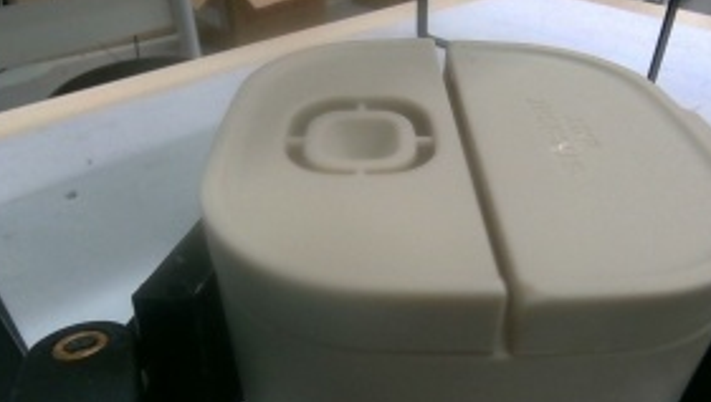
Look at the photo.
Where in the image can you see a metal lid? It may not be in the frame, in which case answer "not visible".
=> not visible
Give the pixel coordinates of any lid. It may not be in the frame, in which case answer "not visible".
=> (479, 178)
